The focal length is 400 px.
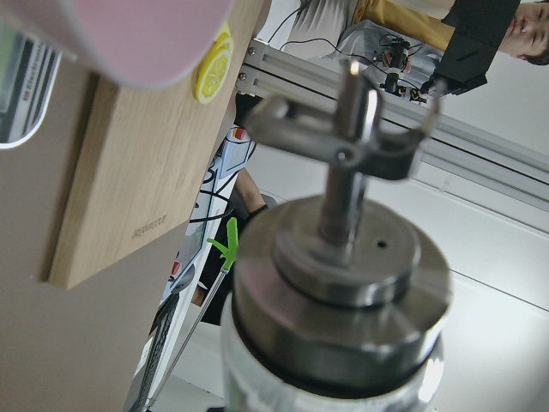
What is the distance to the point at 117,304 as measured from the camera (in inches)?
17.91

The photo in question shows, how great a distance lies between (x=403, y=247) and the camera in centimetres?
16.7

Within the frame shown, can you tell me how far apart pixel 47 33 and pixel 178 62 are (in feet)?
0.10

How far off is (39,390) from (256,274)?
0.31 m

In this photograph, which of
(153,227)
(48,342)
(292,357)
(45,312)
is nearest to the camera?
(292,357)

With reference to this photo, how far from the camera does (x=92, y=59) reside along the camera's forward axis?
0.208 feet

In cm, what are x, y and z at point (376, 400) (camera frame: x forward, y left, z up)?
(16.1, -4.1, -7.9)

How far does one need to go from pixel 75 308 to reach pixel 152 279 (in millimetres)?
177

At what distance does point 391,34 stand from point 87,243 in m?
1.40

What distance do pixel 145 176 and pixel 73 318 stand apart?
149 millimetres

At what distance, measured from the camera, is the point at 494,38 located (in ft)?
3.44

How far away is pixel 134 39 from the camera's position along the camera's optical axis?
74 mm

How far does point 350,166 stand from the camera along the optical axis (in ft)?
0.50

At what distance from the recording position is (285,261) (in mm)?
164

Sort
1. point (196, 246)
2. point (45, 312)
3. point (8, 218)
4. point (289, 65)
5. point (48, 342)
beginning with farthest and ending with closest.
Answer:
point (196, 246) > point (289, 65) > point (48, 342) > point (45, 312) > point (8, 218)

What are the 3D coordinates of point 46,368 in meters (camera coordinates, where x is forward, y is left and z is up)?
(0.357, 0.207, -0.148)

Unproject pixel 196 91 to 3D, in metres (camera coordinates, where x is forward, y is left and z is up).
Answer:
(0.370, 0.074, 0.106)

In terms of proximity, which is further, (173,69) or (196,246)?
(196,246)

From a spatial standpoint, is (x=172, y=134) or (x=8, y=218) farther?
(x=172, y=134)

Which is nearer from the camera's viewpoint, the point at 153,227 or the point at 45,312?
the point at 45,312

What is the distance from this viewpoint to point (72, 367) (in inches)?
16.10

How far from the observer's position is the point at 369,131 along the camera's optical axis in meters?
0.15

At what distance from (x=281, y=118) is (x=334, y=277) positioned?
6.7 cm
